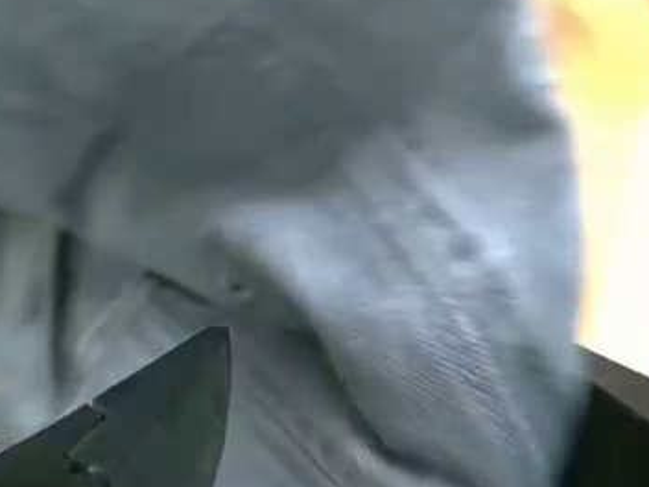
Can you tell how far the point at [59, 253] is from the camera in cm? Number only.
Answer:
14.0
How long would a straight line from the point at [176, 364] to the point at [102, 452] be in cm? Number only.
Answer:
2.4
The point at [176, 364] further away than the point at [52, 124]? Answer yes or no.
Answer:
No
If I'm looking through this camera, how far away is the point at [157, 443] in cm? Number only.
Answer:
6.9
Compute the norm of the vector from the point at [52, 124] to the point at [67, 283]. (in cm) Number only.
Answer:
3.9
